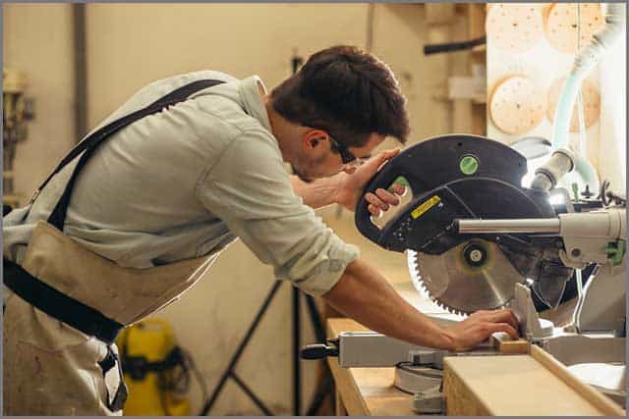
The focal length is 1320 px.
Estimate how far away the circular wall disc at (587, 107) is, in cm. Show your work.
Edges: (587, 78), (586, 128)
Physical size ≈ 11.6 cm
Size in the image = √((587 - 586)² + (128 - 78)²) = 50 px
Distance = focal length · physical size / size in the image = 1320 · 11.6 / 50 = 306.2 cm
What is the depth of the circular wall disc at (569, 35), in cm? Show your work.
Edges: (543, 23), (604, 23)
Physical size ≈ 13.9 cm
Size in the image = 604 - 543 = 61 px
Distance = focal length · physical size / size in the image = 1320 · 13.9 / 61 = 300.8 cm
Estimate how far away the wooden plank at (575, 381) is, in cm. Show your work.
Edges: (528, 348), (621, 416)
Physical size ≈ 15.2 cm
Size in the image = √((621 - 528)² + (416 - 348)²) = 115 px
Distance = focal length · physical size / size in the image = 1320 · 15.2 / 115 = 174.5 cm
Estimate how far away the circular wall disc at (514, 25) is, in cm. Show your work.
Edges: (485, 28), (543, 28)
Physical size ≈ 13.7 cm
Size in the image = 543 - 485 = 58 px
Distance = focal length · physical size / size in the image = 1320 · 13.7 / 58 = 311.8 cm
